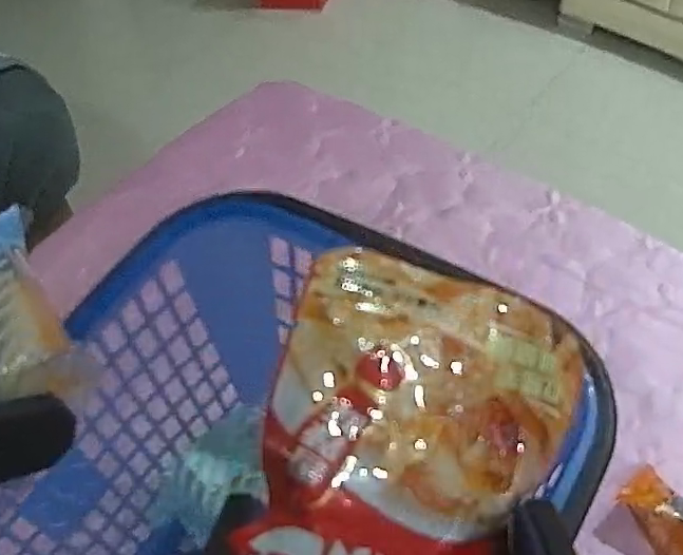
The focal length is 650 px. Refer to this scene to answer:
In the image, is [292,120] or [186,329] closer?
[186,329]

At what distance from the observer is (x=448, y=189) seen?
0.430m

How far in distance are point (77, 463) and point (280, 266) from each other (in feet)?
0.372

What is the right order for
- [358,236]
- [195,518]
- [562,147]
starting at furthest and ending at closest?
1. [562,147]
2. [195,518]
3. [358,236]

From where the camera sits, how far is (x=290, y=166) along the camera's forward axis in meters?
0.455

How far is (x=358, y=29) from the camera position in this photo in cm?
146.7

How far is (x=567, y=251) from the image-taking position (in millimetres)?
388

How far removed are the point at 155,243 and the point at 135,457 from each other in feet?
0.301

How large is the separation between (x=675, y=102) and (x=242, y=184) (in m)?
1.156

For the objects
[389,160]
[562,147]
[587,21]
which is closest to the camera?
[389,160]

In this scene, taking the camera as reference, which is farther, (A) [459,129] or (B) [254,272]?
(A) [459,129]

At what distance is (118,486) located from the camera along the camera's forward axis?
0.254 metres

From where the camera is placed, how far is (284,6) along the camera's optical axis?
1555 mm

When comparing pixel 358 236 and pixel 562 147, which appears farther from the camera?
pixel 562 147

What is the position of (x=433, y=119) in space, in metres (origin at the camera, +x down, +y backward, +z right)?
(-0.306, -1.211, 0.173)

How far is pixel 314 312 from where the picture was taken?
0.365 ft

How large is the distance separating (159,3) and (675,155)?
138.8cm

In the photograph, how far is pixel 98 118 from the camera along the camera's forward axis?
1.299 metres

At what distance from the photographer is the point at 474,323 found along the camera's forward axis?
0.382 feet

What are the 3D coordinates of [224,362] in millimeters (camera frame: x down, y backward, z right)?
(39, -293, -54)

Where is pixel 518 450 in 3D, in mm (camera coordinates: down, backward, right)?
(30, -109, 31)

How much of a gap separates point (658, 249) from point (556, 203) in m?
0.075

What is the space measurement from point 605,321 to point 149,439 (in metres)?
0.256
